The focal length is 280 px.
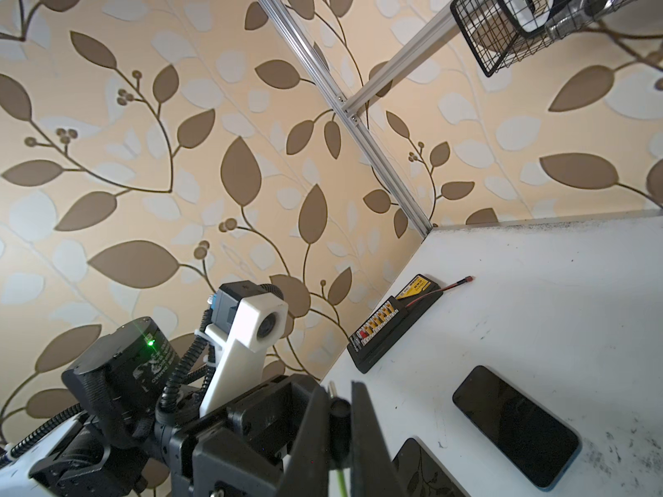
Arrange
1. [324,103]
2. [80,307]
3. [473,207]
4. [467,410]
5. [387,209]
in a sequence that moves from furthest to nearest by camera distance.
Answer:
[387,209]
[324,103]
[473,207]
[80,307]
[467,410]

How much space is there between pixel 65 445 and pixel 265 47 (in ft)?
2.54

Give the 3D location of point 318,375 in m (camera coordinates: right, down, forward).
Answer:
(-0.036, 0.329, 0.784)

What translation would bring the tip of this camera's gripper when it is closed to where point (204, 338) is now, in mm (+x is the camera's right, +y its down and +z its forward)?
(-100, 16, 122)

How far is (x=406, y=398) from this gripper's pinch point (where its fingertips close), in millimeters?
470

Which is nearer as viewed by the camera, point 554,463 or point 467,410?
point 554,463

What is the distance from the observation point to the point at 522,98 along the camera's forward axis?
0.47 metres

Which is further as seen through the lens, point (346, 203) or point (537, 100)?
point (346, 203)

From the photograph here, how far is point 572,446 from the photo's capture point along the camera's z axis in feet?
1.02

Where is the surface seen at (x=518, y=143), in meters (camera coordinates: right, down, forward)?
(0.356, -0.188, 0.526)

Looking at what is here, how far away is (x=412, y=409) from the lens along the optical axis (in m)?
0.48

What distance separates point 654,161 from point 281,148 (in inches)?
27.32

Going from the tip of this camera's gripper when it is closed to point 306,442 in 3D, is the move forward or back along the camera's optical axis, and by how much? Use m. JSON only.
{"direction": "back", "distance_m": 0.025}

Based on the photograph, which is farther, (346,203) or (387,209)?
(387,209)

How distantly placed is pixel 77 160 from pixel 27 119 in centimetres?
9.0

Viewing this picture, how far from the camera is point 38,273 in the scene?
0.52m

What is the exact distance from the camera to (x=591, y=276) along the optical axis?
43.1 centimetres

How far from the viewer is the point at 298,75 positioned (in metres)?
0.73

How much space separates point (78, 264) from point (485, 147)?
84.8 centimetres

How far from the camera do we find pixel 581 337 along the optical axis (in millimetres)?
380

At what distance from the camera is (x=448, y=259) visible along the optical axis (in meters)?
0.70

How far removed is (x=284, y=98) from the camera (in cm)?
71.3

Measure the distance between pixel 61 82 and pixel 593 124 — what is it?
931 millimetres

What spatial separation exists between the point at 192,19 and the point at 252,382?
2.433 feet

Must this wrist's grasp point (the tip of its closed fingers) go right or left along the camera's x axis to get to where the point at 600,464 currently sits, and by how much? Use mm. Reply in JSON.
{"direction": "right", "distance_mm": 276}

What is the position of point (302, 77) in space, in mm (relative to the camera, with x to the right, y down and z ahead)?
(-77, -425, 732)

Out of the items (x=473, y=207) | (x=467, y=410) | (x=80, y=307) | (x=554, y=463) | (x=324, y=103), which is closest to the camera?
(x=554, y=463)
